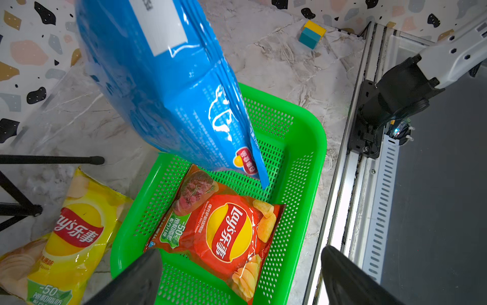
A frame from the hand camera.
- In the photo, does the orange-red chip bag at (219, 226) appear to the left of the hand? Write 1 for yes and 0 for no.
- 1
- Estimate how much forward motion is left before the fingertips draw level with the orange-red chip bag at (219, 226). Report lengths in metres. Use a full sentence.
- The along-axis distance from the fingertips to the orange-red chip bag at (219, 226) works out to 0.14 m.
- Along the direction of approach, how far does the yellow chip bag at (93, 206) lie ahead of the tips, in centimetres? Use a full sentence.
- Along where the gripper points, the separation between its tips and the yellow chip bag at (93, 206) is 16 cm.
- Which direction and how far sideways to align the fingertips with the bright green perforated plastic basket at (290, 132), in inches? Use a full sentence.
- Seen from the wrist camera, the bright green perforated plastic basket at (290, 132) is offset from the fingertips by 4 in right.
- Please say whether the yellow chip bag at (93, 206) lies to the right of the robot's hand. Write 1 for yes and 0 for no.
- 0
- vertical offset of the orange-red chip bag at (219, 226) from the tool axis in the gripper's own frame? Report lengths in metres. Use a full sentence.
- For the arm to point straight at the orange-red chip bag at (219, 226), its up/down shift in the gripper's frame is 0.13 m down.
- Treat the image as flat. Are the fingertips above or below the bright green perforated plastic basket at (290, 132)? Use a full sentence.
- The fingertips appear below the bright green perforated plastic basket at (290, 132) in the image.
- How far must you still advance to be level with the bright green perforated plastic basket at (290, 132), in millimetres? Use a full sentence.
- Along the gripper's pointing direction, the bright green perforated plastic basket at (290, 132) lies ahead of the fingertips by 282 mm.
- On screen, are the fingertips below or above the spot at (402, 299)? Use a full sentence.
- In the camera image, the fingertips are above the spot at (402, 299).
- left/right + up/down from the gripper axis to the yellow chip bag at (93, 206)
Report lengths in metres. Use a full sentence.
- The alignment correction needed for the yellow chip bag at (93, 206) in the gripper frame is 0.25 m left and 0.11 m down.
